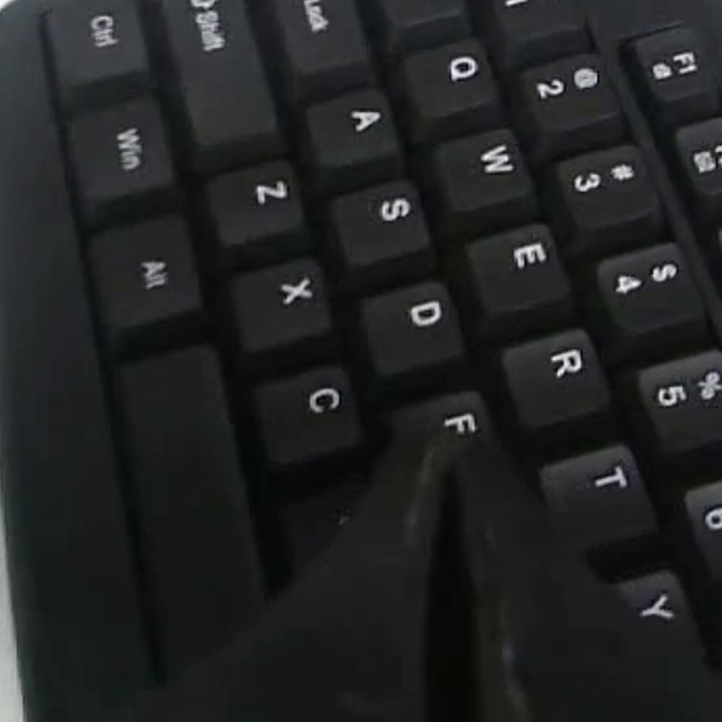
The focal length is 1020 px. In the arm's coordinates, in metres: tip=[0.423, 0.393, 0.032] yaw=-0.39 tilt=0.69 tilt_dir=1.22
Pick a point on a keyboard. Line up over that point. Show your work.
Keyboard: at (465, 159)
Where the gripper would land: (446, 582)
Offset right in the image ≈ 0.002 m
Offset up in the image ≈ 0.067 m
Image right, in the arm's axes = (cos(yaw), sin(yaw)) = (cos(-0.39), sin(-0.39)) = (0.925, -0.380)
Image up, in the arm's axes = (-sin(yaw), cos(yaw)) = (0.380, 0.925)
Move = offset right × image right + offset up × image up = 0.002 × (0.925, -0.380) + 0.067 × (0.380, 0.925) = (0.027, 0.061) m
New position = tip + move = (0.423, 0.393) + (0.027, 0.061) = (0.450, 0.454) m
Distance to move = √(0.027² + 0.061²) = 0.067 m
Lined up already (within 0.02 m)? 0.067 ≥ 0.02, so no
